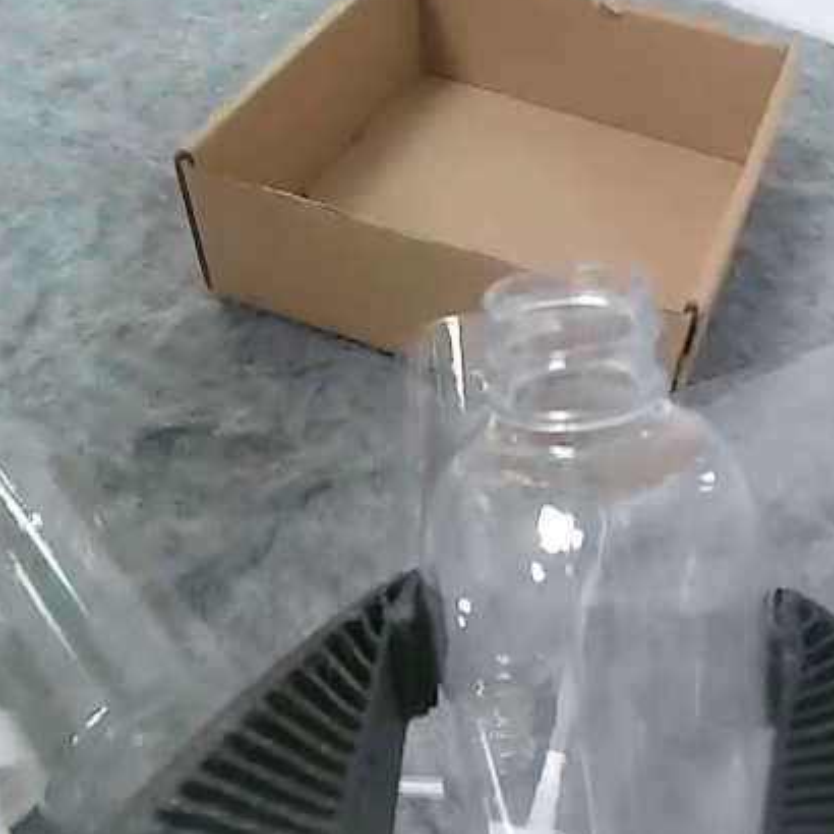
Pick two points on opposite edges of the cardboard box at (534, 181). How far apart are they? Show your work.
Actual size ≈ 15.2 cm
Edges: (236, 98), (737, 239)
Size in the image = √((737 - 236)² + (239 - 98)²) = 520 px
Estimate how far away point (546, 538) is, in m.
0.116
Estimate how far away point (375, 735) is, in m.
0.100
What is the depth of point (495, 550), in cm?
11.7
